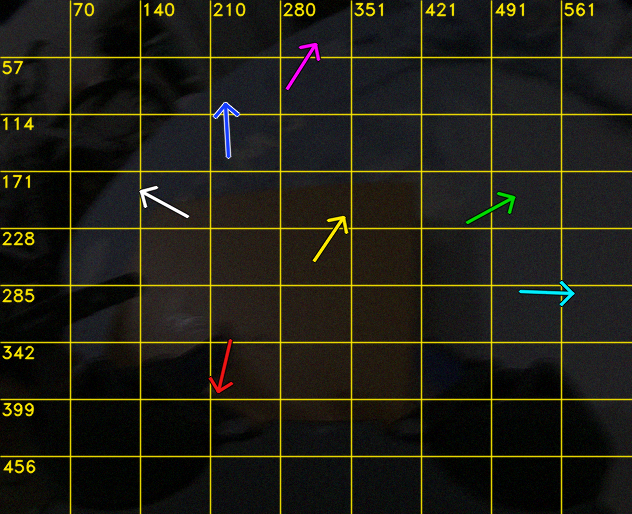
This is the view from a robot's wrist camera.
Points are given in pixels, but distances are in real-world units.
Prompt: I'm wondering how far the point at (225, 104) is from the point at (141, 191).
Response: 21.9cm

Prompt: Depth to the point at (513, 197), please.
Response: 24.3cm

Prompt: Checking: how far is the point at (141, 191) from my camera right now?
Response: 41.3cm

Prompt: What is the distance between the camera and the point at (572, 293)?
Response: 19.1cm

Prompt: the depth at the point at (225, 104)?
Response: 45.8cm

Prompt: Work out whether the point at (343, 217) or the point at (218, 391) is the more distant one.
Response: the point at (343, 217)

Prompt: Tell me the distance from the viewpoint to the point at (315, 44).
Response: 49.3cm

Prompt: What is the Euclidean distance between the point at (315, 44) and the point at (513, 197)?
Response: 52.5cm

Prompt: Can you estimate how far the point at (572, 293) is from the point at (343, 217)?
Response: 21.4cm

